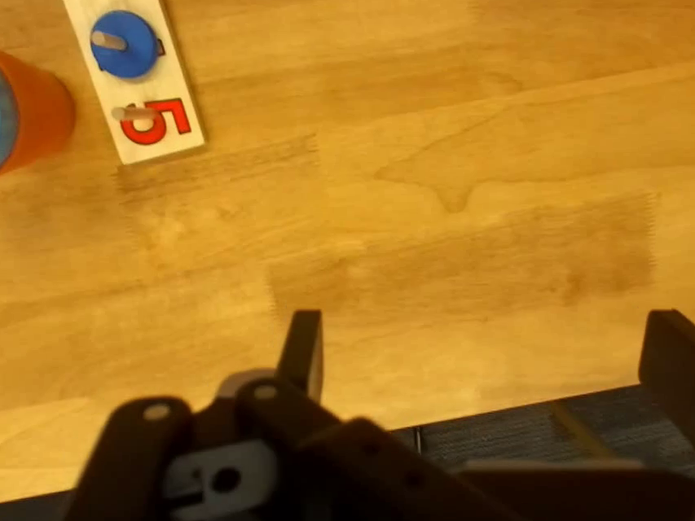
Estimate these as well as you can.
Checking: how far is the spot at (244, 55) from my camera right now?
38.2 cm
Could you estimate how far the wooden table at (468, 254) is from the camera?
41.1 cm
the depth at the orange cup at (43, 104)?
34.7 cm
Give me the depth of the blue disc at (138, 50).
36.1 cm
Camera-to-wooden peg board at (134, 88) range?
37.5 cm
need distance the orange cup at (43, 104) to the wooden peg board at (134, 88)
5.2 cm
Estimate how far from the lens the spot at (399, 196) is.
40.2 cm
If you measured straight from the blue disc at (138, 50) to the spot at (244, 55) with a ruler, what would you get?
6.2 cm
